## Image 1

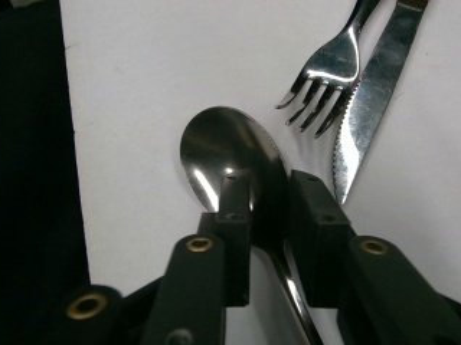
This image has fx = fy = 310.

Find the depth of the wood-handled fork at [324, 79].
13.4 cm
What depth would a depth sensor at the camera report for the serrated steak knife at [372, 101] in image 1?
12.7 cm
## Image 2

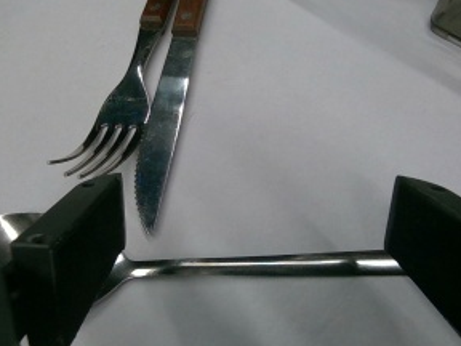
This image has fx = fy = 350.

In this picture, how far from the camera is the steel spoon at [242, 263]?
11.8 cm
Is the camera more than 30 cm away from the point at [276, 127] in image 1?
no
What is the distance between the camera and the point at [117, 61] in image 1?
15.0 cm
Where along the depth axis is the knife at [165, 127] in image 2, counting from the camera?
14.7 cm
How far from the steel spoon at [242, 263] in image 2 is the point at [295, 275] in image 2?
1.8 cm
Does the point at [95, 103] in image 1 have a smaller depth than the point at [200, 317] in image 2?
no
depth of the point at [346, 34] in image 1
14.3 cm
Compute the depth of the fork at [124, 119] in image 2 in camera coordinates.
15.1 cm
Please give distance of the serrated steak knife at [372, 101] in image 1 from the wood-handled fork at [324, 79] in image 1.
2.2 cm
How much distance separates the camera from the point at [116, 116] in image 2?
15.2 cm
